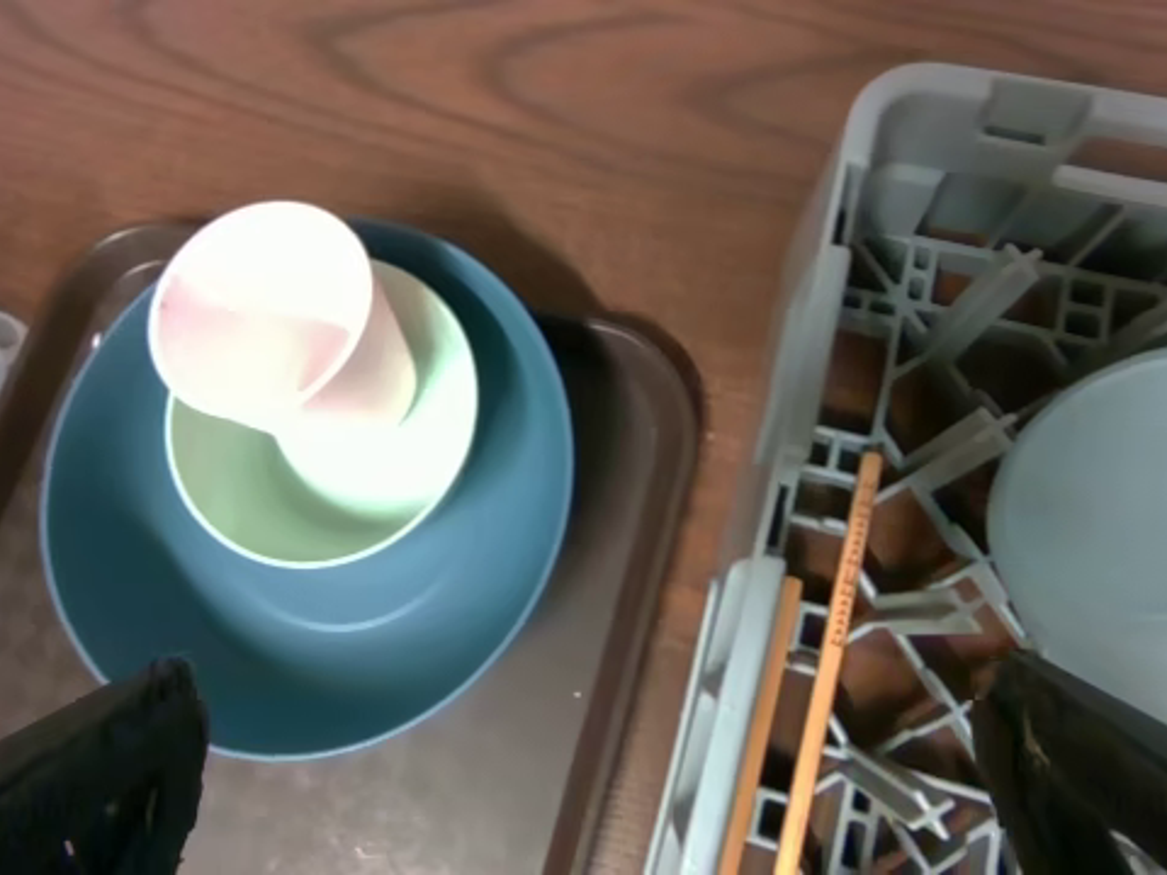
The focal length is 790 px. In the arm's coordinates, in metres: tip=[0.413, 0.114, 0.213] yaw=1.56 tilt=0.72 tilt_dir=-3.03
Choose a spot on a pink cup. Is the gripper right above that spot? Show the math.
Pink cup: at (275, 336)
Spot straight below the gripper: (640, 682)
Error right in the picture: about -0.125 m
Error up in the picture: about 0.119 m
Picture right, in the arm's axes = (cos(yaw), sin(yaw)) = (cos(1.56), sin(1.56)) = (0.011, 1.000)
Picture up, in the arm's axes = (-sin(yaw), cos(yaw)) = (-1.000, 0.011)
Move = error right * picture right + error up * picture up = -0.125 * (0.011, 1.000) + 0.119 * (-1.000, 0.011) = (-0.120, -0.124) m
New position = tip + move = (0.413, 0.114) + (-0.120, -0.124) = (0.293, -0.010) m
Distance to move = sqrt((-0.120)^2 + (-0.124)^2) = 0.173 m
Lined up (within 0.02 m)? 0.173 >= 0.02, so no
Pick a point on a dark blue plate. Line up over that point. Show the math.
Dark blue plate: at (334, 652)
Spot straight below the gripper: (640, 682)
Error right in the picture: about -0.121 m
Error up in the picture: about 0.011 m
Picture right, in the arm's axes = (cos(yaw), sin(yaw)) = (cos(1.56), sin(1.56)) = (0.011, 1.000)
Picture up, in the arm's axes = (-sin(yaw), cos(yaw)) = (-1.000, 0.011)
Move = error right * picture right + error up * picture up = -0.121 * (0.011, 1.000) + 0.011 * (-1.000, 0.011) = (-0.012, -0.121) m
New position = tip + move = (0.413, 0.114) + (-0.012, -0.121) = (0.401, -0.007) m
Distance to move = sqrt((-0.012)^2 + (-0.121)^2) = 0.122 m
Lined up before the move (within 0.02 m)? 0.122 >= 0.02, so no
